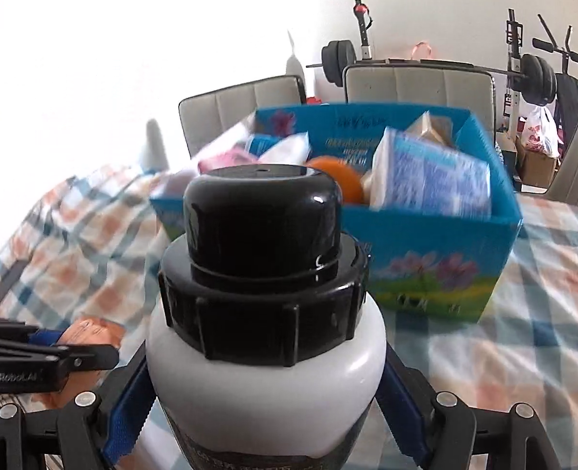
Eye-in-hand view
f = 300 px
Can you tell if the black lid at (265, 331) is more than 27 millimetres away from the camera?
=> Yes.
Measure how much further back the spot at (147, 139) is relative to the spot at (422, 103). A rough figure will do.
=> 246 millimetres.
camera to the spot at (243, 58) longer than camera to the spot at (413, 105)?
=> Yes.
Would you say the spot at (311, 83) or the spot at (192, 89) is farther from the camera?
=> The spot at (311, 83).
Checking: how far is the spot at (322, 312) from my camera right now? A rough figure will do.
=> 66 millimetres.
